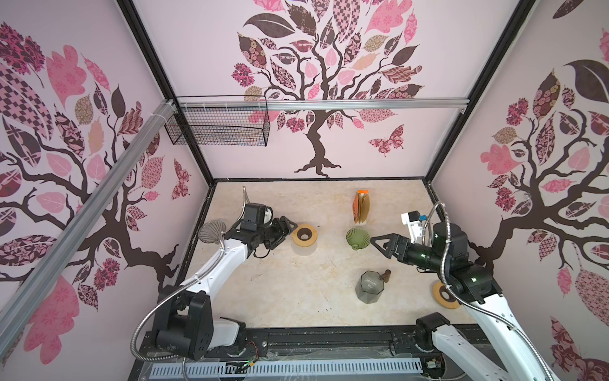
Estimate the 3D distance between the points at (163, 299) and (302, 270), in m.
0.57
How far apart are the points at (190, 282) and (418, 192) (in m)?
1.10
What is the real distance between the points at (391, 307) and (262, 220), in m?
0.56
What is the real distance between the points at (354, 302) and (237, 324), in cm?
41.4
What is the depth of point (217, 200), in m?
1.15
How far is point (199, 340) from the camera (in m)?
0.43
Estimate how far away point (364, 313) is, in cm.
82.0
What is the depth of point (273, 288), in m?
0.88
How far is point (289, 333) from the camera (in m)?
0.78
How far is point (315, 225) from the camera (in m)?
1.05
